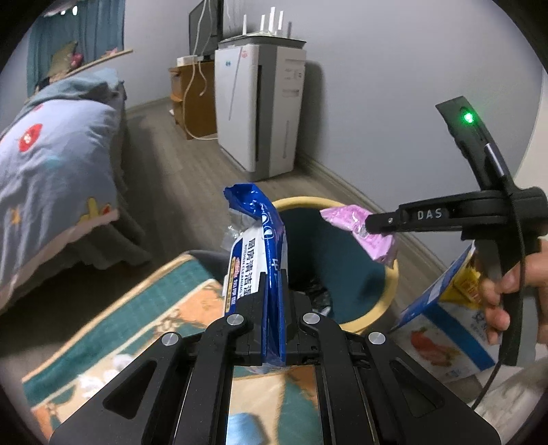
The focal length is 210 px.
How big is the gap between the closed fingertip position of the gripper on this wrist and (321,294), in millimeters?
412

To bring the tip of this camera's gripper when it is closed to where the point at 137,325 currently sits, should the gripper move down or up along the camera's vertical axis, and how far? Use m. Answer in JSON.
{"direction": "down", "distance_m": 0.106}

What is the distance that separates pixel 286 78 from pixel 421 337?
0.894 meters

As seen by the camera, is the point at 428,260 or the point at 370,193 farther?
the point at 370,193

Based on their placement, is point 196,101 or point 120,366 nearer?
point 120,366

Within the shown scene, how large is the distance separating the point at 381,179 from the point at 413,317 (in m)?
0.475

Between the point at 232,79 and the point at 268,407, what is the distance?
3.058 feet

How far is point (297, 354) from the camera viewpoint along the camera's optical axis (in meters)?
0.062

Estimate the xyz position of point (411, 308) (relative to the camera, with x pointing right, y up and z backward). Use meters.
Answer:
(0.344, -0.207, -0.417)

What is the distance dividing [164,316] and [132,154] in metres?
1.265

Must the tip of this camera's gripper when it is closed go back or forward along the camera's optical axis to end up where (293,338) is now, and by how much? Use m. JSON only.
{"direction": "back", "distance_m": 0.062}

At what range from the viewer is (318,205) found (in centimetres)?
39.3

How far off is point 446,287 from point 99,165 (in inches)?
26.29

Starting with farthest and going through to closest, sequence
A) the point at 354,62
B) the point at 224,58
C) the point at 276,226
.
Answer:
the point at 224,58 → the point at 354,62 → the point at 276,226

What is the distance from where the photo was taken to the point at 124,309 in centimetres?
23.8

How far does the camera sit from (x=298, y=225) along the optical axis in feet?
1.363

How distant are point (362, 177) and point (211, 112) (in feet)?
3.194

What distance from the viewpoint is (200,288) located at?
0.280 metres

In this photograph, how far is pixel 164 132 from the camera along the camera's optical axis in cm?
132.2

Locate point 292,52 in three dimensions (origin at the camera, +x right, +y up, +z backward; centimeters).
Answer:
(6.3, 61.4, -55.7)

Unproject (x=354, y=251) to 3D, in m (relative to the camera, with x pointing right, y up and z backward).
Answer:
(0.159, -0.050, -0.396)

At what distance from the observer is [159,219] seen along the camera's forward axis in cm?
69.4

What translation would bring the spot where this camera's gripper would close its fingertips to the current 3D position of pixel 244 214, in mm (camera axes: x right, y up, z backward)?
(-22, 44, -24)

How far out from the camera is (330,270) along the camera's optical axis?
18.82 inches

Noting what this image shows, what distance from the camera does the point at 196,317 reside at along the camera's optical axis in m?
0.251

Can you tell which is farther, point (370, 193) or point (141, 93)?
point (141, 93)

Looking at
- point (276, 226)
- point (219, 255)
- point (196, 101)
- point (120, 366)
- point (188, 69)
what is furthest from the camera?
point (196, 101)
